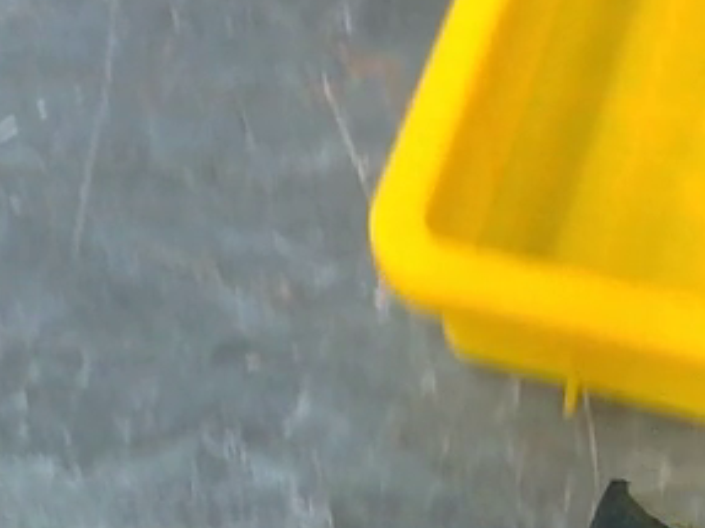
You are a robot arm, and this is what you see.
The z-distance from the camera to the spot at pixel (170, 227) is 31.4 centimetres.
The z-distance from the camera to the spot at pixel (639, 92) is 31.1 centimetres.
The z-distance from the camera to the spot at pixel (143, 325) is 29.7 centimetres.
